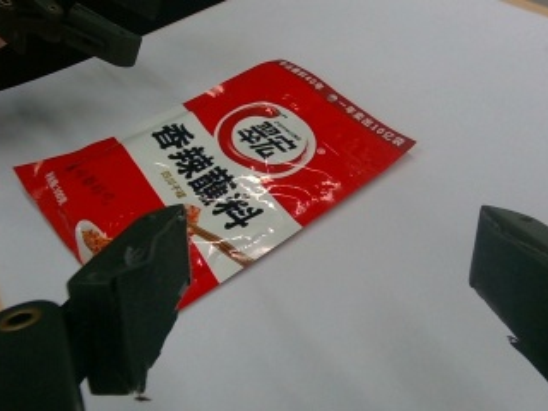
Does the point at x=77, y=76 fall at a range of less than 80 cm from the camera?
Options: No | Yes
Yes
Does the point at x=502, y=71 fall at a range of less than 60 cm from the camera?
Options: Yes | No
Yes
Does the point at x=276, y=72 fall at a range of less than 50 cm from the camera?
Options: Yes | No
Yes
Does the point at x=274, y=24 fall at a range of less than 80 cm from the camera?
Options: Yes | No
Yes
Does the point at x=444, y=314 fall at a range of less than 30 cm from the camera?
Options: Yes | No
Yes
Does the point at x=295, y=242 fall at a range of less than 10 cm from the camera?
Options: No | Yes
No
